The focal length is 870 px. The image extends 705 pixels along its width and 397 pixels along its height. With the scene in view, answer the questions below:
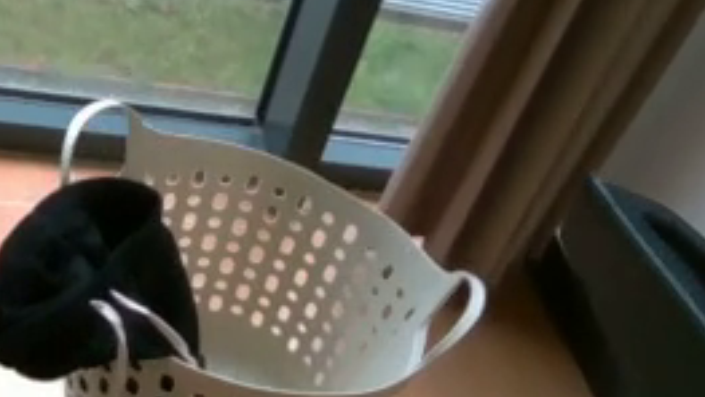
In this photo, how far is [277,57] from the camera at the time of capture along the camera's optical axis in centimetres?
161.6

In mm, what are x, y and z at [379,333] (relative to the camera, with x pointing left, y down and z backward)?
(-27, 157, -1013)

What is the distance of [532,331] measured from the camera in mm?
1389

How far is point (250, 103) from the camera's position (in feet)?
5.479

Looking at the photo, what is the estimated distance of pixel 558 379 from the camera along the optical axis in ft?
4.344

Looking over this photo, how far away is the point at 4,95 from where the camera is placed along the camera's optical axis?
1419 mm

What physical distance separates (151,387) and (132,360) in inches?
1.25

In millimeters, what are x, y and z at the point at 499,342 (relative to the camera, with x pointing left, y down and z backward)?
(-213, 216, -1342)

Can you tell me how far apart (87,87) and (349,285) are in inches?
28.60

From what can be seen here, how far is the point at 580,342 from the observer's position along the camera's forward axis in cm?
136.5

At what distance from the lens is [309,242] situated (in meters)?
1.093

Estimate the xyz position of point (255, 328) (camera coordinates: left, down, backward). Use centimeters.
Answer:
(12.9, 17.3, -114.0)

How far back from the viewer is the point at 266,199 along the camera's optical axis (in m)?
1.121

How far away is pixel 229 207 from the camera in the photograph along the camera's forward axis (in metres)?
1.137
